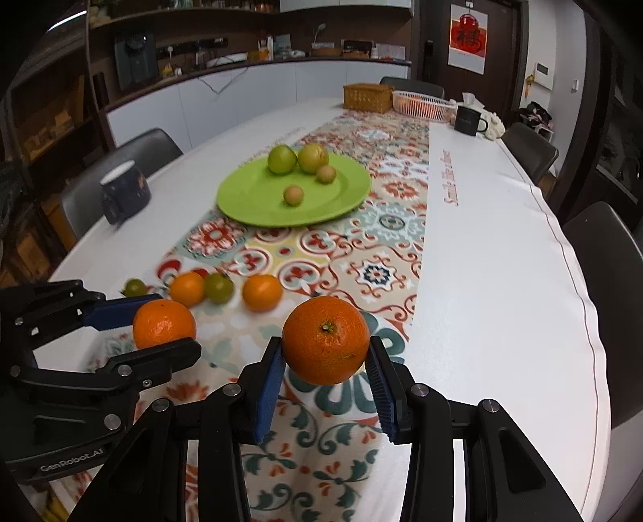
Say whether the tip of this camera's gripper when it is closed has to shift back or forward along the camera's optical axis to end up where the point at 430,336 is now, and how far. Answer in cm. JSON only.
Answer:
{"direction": "forward", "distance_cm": 6.1}

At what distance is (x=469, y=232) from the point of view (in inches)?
11.02

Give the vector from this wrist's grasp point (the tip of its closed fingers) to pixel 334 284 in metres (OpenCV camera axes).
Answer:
(0.007, -0.029, 0.099)

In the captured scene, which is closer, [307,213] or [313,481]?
[313,481]

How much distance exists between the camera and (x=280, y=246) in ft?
0.860

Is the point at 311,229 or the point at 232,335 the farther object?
the point at 311,229

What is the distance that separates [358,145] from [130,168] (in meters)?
0.448

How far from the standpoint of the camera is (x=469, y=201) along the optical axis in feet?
1.087

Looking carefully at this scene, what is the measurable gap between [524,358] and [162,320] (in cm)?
28.5

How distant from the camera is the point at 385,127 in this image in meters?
0.581

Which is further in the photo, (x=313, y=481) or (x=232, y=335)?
(x=232, y=335)

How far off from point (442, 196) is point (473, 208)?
0.175 ft

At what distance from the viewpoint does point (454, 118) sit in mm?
684

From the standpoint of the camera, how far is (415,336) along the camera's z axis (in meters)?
0.191

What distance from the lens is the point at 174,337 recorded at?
11.6 cm

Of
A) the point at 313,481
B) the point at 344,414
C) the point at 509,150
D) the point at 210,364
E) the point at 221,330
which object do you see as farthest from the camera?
the point at 509,150

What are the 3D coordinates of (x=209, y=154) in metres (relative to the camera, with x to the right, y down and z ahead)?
(-0.269, -0.285, 0.484)

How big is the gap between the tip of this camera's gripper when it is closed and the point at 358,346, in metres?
0.035

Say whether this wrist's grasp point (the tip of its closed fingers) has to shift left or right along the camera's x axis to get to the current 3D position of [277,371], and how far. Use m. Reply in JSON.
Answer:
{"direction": "left", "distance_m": 0.021}

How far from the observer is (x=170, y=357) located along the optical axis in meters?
0.101

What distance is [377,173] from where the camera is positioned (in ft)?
1.234

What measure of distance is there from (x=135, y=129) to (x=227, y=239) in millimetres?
947

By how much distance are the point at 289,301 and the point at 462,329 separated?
0.157 m

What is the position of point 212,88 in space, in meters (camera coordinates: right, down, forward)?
(-0.582, -0.971, 0.904)

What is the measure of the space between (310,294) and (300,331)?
0.122 meters

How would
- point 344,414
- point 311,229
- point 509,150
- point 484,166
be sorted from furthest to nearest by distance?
point 509,150 → point 484,166 → point 311,229 → point 344,414

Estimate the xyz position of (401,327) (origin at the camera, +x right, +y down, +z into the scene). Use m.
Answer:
(0.063, 0.043, 0.197)
